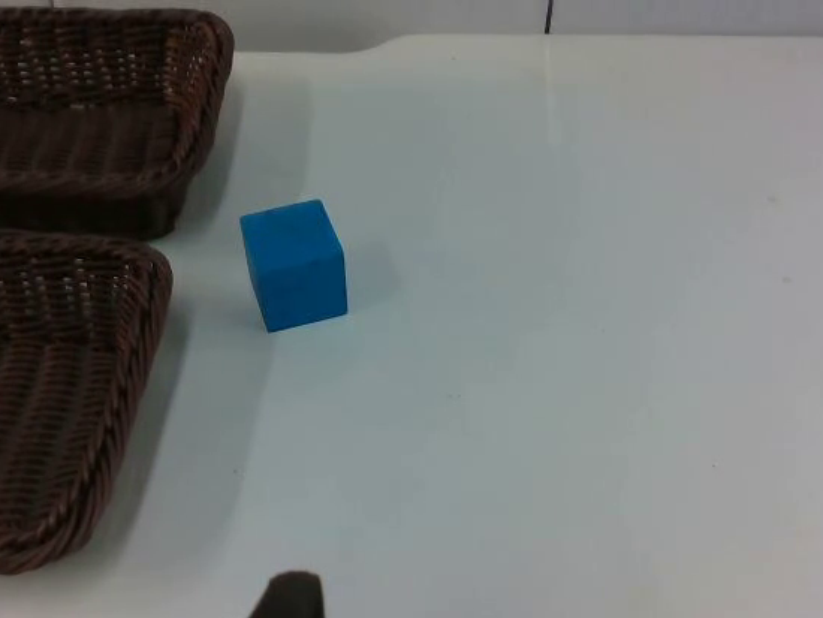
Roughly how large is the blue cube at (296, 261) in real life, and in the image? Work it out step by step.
Physical size ≈ 6.8 cm
Edges: (283, 207), (311, 323)
Size in pixels = √((311 - 283)² + (323 - 207)²) = 119 px
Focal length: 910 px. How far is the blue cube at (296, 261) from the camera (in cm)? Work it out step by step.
Depth = focal length × physical size / size in pixels = 910 × 6.8 / 119 = 52.0 cm
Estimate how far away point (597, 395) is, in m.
0.487
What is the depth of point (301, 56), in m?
0.711
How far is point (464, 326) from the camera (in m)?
0.522
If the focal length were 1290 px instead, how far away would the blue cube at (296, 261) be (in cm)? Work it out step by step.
Depth = focal length × physical size / size in pixels = 1290 × 6.8 / 119 = 73.7 cm
